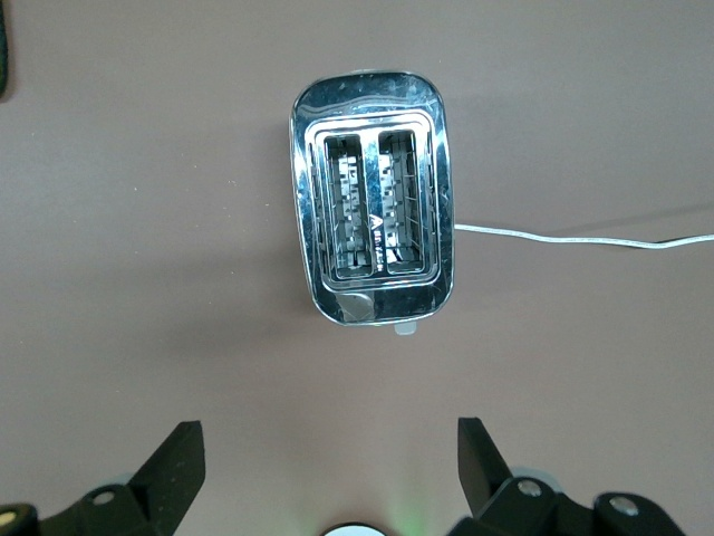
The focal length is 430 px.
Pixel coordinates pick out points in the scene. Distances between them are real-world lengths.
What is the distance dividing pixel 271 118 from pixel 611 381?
63.3cm

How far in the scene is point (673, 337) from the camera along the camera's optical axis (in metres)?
0.646

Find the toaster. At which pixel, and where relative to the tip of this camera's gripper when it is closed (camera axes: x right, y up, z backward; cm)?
(374, 213), offset (2.6, 11.7, -27.7)

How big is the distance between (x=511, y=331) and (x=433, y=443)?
0.215 meters

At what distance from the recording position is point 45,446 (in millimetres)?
659

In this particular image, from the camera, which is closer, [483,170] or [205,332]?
[483,170]

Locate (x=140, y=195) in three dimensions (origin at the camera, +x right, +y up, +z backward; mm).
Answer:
(-302, 101, -589)

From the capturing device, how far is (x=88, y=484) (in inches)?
26.55

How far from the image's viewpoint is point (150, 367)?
2.097 feet

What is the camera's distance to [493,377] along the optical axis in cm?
65.4

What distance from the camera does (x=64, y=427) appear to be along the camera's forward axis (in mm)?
653

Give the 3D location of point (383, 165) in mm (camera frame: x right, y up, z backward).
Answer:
(24, 107, -445)

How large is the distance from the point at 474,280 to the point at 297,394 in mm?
314

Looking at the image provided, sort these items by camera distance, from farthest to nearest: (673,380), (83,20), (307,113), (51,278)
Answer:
(673,380), (51,278), (83,20), (307,113)

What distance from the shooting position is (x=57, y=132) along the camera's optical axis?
0.569m

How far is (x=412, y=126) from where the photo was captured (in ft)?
1.336

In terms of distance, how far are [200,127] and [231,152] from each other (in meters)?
0.051

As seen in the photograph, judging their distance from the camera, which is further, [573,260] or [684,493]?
[684,493]
